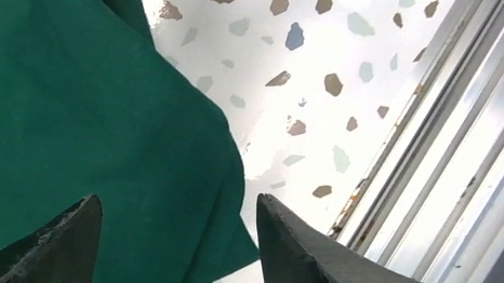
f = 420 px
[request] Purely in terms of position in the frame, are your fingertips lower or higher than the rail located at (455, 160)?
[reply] The fingertips are lower in the frame.
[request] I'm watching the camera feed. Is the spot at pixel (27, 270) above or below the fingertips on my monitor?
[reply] In the image, the spot at pixel (27, 270) is below the fingertips.
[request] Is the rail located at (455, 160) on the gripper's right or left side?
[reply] Right, judging by the image.
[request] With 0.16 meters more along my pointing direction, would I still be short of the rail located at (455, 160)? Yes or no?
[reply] no
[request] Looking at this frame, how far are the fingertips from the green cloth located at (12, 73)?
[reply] That's about 0.123 meters.
